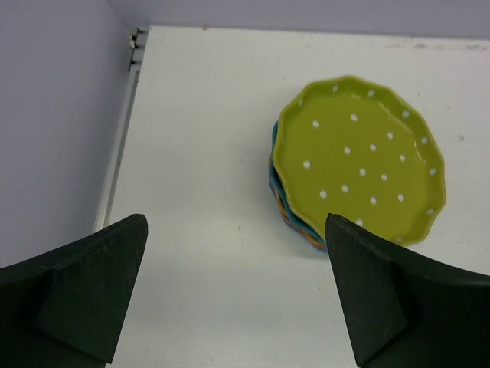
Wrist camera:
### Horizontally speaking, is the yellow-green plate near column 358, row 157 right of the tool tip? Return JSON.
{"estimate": true}

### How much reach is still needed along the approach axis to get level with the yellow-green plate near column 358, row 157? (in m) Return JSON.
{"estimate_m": 0.138}

